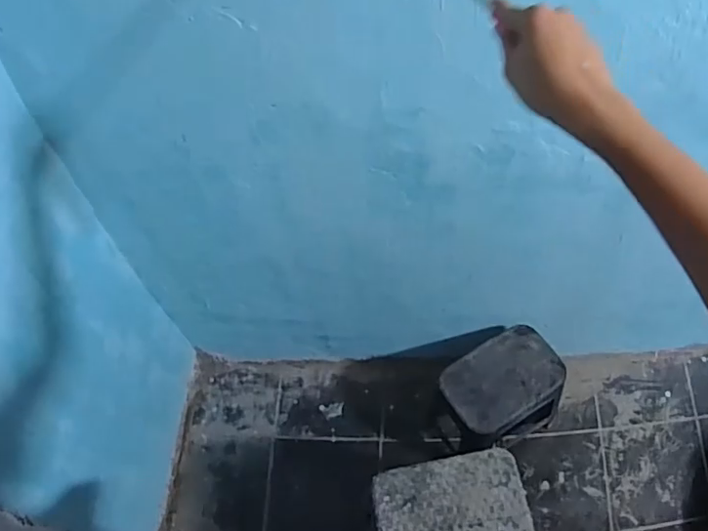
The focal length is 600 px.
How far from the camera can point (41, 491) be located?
964 millimetres

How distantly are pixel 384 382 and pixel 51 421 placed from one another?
0.918 meters

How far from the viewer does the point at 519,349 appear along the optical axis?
1355mm

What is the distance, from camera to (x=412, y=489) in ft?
3.404

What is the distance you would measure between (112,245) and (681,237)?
3.902ft

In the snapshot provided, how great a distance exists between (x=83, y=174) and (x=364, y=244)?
59.3 cm

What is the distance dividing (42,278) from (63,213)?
14.1 cm

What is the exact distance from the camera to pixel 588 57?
0.382m

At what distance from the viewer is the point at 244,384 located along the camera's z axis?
1674 millimetres

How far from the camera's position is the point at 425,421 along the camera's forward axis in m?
1.591

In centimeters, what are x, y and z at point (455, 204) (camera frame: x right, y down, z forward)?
(19.0, -11.4, 112.0)

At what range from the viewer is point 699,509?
4.344 ft

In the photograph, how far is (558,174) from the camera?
1037 mm

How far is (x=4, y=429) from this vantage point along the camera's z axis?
2.926 feet

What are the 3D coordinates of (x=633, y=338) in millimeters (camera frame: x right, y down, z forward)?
(758, 220, 1520)

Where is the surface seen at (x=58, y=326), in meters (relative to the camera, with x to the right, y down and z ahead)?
(-0.579, 0.134, 1.080)
